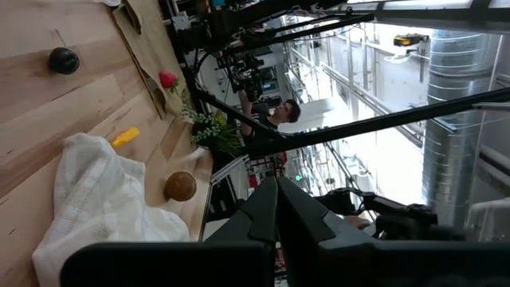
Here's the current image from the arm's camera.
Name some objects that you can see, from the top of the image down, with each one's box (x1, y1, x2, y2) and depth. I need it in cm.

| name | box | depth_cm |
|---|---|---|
| silver metal duct | [422, 30, 499, 228] | 182.1 |
| yellow plastic object | [394, 37, 412, 46] | 276.4 |
| black round object | [49, 47, 80, 75] | 25.1 |
| red strawberry | [159, 72, 178, 88] | 52.0 |
| green potted plant | [181, 88, 240, 156] | 64.2 |
| yellow plastic object | [112, 128, 139, 148] | 35.0 |
| white cloth | [33, 134, 189, 287] | 24.1 |
| brown wooden ball | [163, 171, 197, 202] | 43.9 |

